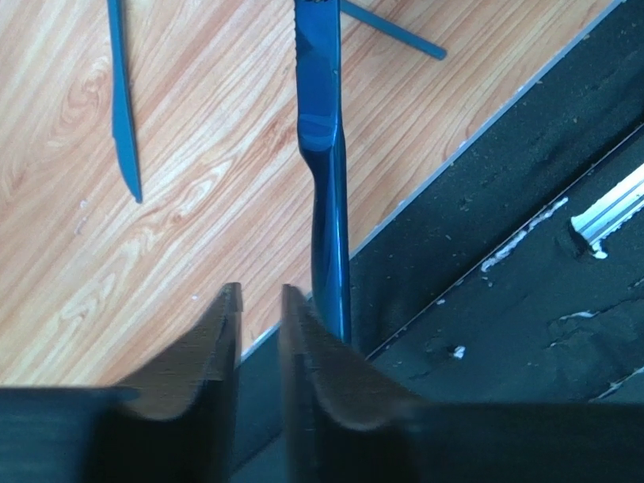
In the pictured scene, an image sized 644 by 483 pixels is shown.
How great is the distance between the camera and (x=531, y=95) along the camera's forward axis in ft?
0.675

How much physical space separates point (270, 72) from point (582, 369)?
17.7 cm

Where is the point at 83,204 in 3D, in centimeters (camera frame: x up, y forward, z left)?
(2.1, 27.9, 13.6)

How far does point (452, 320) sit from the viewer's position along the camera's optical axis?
21.7 centimetres

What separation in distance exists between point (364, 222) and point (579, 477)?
19.6 centimetres

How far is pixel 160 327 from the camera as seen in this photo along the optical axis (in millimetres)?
266

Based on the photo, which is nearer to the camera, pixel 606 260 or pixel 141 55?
pixel 606 260

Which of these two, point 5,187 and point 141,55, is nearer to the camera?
point 141,55

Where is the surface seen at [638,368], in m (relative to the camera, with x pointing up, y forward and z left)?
(-0.045, 0.193, -0.110)

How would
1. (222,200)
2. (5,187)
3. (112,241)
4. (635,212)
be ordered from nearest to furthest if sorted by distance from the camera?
(635,212)
(222,200)
(112,241)
(5,187)

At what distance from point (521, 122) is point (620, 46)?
1.62 inches

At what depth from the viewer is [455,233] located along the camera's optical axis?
0.731 ft

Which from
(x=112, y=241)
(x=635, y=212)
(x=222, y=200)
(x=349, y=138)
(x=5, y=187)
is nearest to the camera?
(x=635, y=212)

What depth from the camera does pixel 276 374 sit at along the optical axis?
0.253 m

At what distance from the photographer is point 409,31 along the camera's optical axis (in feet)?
0.707

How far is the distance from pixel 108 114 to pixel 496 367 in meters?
0.227

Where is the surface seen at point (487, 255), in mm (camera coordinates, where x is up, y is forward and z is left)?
(-5, 212, -65)

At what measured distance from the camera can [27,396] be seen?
0.032 m

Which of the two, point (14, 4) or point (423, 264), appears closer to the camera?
point (423, 264)

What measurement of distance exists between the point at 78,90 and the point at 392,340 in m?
0.215

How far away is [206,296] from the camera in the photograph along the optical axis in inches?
10.07

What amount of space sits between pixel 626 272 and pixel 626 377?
37 mm

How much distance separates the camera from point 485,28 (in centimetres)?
20.7
